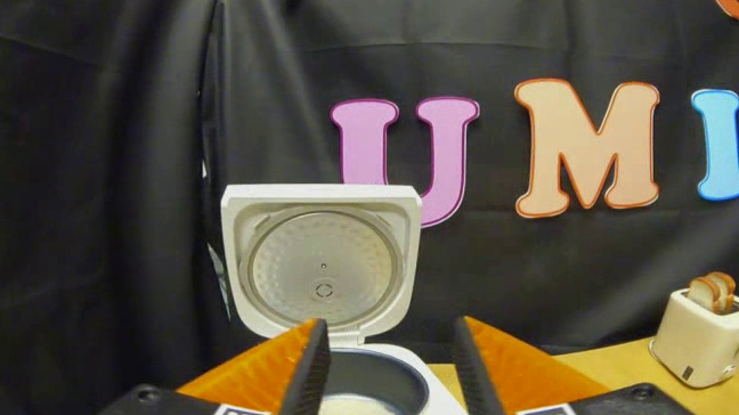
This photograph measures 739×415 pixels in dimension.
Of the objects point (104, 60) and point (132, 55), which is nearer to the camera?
point (104, 60)

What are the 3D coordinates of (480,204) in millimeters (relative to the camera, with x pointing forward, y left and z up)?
(722, -227, 3)

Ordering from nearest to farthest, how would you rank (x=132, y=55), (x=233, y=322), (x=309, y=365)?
1. (x=309, y=365)
2. (x=132, y=55)
3. (x=233, y=322)

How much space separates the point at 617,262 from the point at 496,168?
1.248 ft

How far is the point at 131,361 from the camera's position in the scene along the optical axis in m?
0.53

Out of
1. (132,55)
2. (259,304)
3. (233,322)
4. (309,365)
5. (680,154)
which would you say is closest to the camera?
(309,365)

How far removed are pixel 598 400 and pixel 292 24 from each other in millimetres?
903

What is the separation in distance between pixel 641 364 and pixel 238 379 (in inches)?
30.92

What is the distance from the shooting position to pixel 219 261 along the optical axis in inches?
32.23

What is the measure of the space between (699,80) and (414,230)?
831 mm

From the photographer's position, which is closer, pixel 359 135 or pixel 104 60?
pixel 104 60

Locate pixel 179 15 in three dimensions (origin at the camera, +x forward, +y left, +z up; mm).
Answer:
(609, 425, 451)

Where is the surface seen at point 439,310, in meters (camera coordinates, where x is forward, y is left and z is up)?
(0.776, -0.152, -0.265)

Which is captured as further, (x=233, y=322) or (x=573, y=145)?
(x=233, y=322)

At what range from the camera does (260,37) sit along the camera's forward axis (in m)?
0.75

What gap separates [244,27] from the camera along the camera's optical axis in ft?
2.39

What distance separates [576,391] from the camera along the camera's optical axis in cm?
8.5

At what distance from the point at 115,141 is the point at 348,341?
20.77 inches

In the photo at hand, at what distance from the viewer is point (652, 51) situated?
1.898ft

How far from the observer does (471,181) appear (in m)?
0.72

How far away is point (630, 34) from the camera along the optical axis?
1.922 feet

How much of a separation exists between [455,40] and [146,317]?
90.6 cm

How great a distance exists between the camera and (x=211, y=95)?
0.73m
